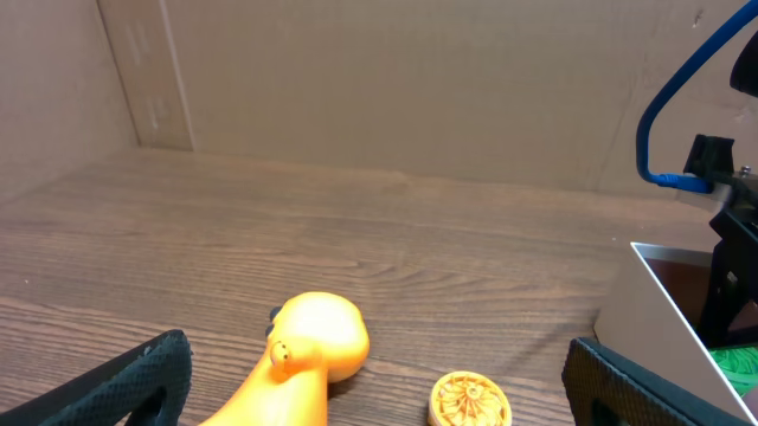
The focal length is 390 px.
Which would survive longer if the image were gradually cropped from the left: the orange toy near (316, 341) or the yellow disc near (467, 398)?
the yellow disc
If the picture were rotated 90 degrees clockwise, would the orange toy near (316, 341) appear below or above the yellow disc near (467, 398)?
above
